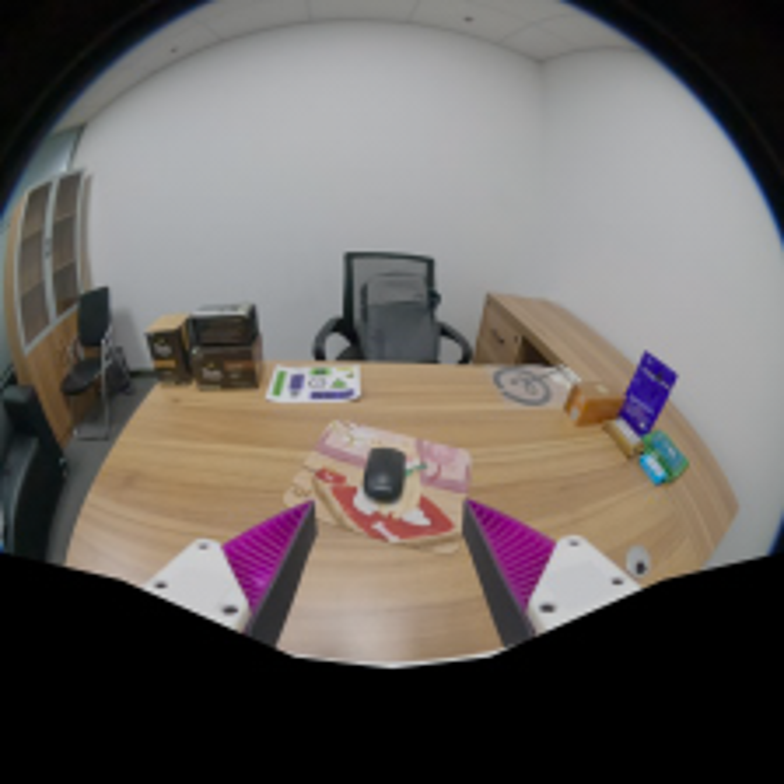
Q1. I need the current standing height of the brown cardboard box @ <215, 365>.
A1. About 9.1 cm.

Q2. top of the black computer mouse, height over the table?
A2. About 3.1 cm.

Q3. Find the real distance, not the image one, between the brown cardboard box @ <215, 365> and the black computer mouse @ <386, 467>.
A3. About 41.3 cm.

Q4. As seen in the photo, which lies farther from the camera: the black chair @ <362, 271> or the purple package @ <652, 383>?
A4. The black chair.

